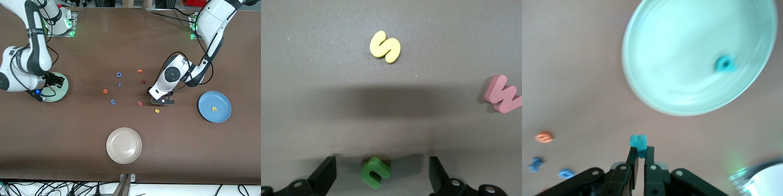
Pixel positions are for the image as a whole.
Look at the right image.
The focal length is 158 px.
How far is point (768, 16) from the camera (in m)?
0.19
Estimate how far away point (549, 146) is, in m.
0.34
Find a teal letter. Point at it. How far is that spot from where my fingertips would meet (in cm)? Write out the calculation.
Where the fingertips would meet: pixel (642, 156), depth: about 16.4 cm
Teal letter: pixel (638, 142), depth: about 14.9 cm
Forward = object depth - fingertip depth = 14.9 - 16.4 = -1.5 cm
Right of the fingertips: about -0.4 cm
Down from the fingertips: about -1.8 cm
Distance = sqrt(forward^2 + right^2 + down^2) = sqrt((-1.5)^2 + (-0.4)^2 + (-1.8)^2) = 2.4 cm
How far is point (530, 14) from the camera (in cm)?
19.2
